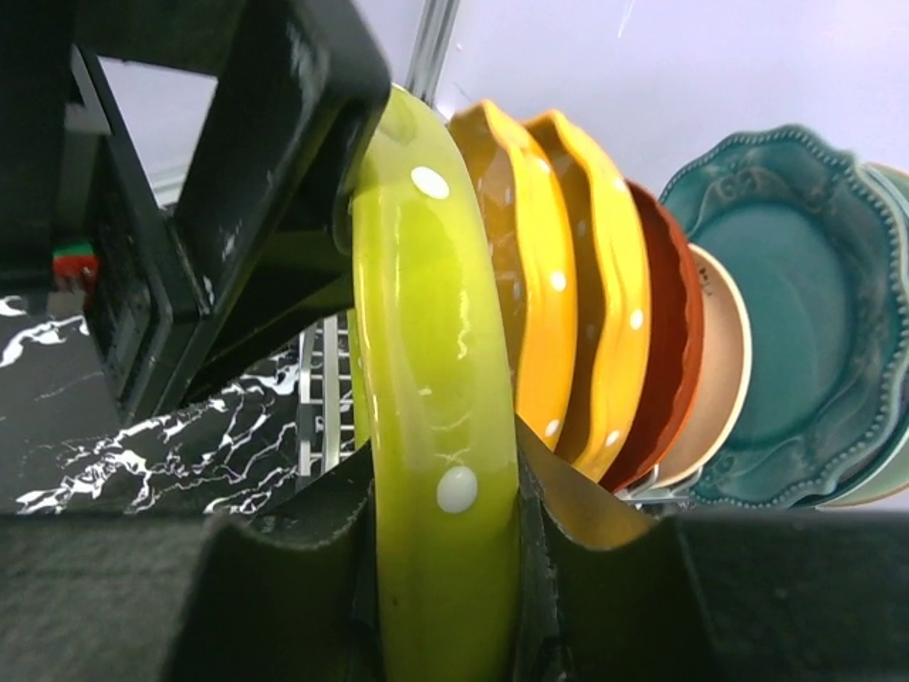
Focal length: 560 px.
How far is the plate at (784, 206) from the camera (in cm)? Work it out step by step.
Actual size ~ 17.7 cm
Opposite edges: (774, 130), (812, 493)
Size in the image = sqrt((812 - 774)**2 + (493 - 130)**2) = 365 px
Depth = focal length * actual size / size in the image = 560 * 17.7 / 365 = 27.2 cm
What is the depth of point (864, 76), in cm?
42.7
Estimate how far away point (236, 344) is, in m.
0.127
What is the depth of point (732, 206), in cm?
31.9
